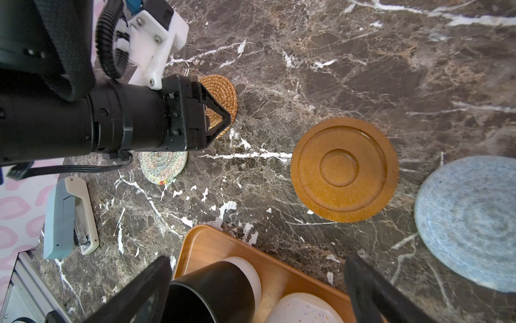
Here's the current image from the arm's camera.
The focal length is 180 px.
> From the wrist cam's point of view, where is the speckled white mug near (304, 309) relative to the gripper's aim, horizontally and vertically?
In the plane perpendicular to the gripper's axis, the tool must move to align with the speckled white mug near (304, 309) by 0.044 m right and 0.097 m down.
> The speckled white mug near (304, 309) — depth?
The z-distance from the camera to the speckled white mug near (304, 309) is 0.164 m.
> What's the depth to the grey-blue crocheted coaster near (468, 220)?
The grey-blue crocheted coaster near (468, 220) appears at a camera distance of 0.160 m.
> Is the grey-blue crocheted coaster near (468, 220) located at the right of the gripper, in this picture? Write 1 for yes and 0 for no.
1
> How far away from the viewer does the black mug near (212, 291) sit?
The distance from the camera to the black mug near (212, 291) is 0.155 m.
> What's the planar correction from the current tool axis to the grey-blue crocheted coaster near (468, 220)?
The alignment correction needed for the grey-blue crocheted coaster near (468, 220) in the end effector's frame is 0.188 m right and 0.027 m down.
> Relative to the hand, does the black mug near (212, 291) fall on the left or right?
To bring the tool in line with the black mug near (212, 291), nudge it left.
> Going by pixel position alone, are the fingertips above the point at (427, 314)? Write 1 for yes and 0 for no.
1.
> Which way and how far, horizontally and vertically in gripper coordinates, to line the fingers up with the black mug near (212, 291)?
The alignment correction needed for the black mug near (212, 291) in the gripper frame is 0.038 m left and 0.073 m down.
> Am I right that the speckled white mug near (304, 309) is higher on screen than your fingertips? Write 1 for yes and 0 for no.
0.
